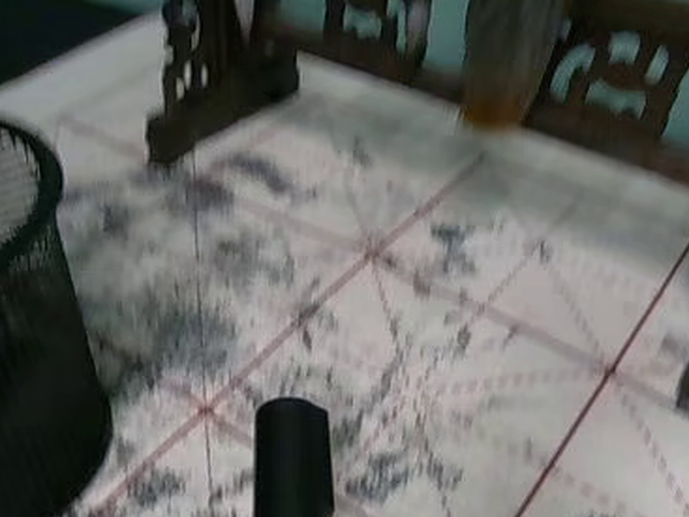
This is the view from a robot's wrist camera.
For the surface at (x=76, y=254) versus the marker at (x=291, y=510), the deeper object is the surface at (x=76, y=254).
The distance between the lens and the surface at (x=293, y=29) is 0.33 m.
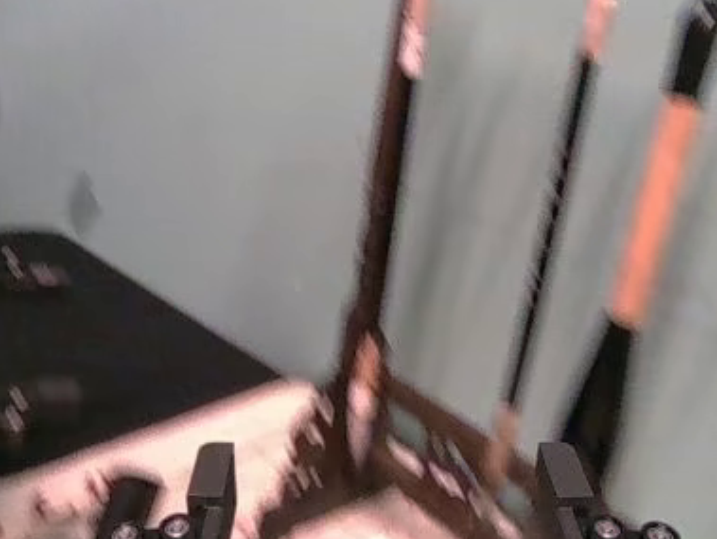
For the surface at (x=34, y=104) versus the surface at (x=507, y=74), the deeper object is the surface at (x=34, y=104).
The distance between the lens and the surface at (x=596, y=254) is 0.43 m.
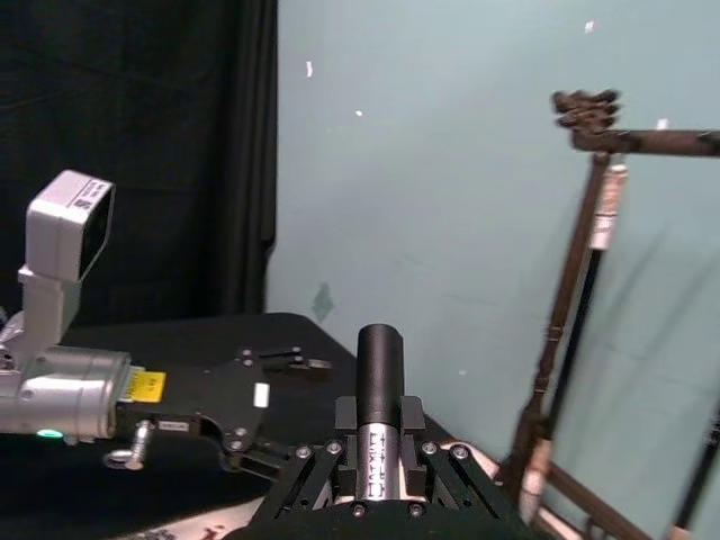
For the surface at (x=439, y=326) versus the surface at (x=235, y=441), the deeper object is the surface at (x=439, y=326).
The distance between the lens and the surface at (x=163, y=59) is 0.76 m.
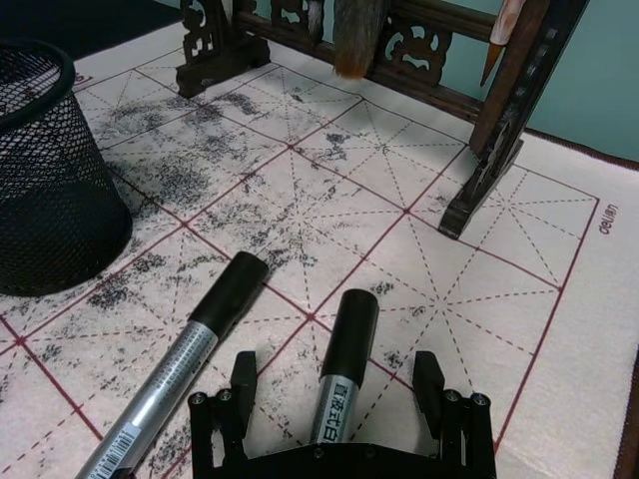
For the surface at (x=304, y=218) versus the longer marker at (x=191, y=360), the deeper object is the surface at (x=304, y=218).
The distance between the lens and the shorter marker at (x=344, y=364) is 0.17 m.
